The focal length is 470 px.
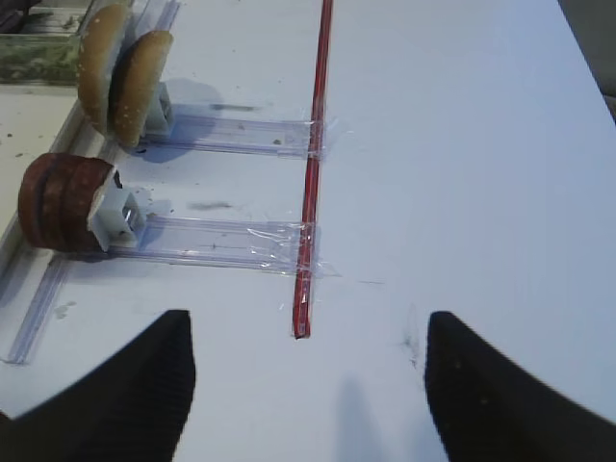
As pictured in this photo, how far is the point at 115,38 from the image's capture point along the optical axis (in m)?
0.311

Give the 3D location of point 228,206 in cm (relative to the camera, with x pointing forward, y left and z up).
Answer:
(35.7, 6.2, 0.8)

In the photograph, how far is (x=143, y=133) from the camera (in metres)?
0.379

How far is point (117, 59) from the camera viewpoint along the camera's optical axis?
0.320 m

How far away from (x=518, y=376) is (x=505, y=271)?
0.866 ft

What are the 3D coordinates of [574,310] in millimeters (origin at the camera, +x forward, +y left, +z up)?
(315, -175, -62)

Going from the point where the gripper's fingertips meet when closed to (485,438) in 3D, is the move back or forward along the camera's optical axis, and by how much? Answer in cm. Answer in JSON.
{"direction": "back", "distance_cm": 4.3}

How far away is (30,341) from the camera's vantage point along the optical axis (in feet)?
0.955

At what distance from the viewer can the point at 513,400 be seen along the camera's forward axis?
0.077m

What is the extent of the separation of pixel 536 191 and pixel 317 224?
0.585 ft

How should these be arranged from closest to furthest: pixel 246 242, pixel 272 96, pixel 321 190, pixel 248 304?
pixel 248 304 < pixel 246 242 < pixel 321 190 < pixel 272 96

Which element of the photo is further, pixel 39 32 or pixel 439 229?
pixel 39 32

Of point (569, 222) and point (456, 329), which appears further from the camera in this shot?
point (569, 222)

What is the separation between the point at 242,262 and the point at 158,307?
0.062 meters

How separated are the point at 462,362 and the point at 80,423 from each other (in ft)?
0.217

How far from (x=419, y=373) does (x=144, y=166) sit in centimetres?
31.8

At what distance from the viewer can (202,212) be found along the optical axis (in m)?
0.353

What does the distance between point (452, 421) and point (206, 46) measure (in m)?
0.454

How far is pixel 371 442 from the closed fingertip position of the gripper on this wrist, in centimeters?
17.5

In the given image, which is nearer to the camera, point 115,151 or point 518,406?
point 518,406

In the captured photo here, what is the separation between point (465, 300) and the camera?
0.316 m

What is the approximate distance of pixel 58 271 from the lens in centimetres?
32.0

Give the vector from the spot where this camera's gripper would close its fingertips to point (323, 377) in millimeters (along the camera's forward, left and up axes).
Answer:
(164, -8, -64)

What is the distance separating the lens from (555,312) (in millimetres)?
313

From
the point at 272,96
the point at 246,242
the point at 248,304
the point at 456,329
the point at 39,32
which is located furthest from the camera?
the point at 39,32

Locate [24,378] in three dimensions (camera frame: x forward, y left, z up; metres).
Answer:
(0.278, 0.168, -0.095)

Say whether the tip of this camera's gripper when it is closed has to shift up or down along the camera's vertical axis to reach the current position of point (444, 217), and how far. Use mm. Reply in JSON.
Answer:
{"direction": "up", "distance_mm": 33}
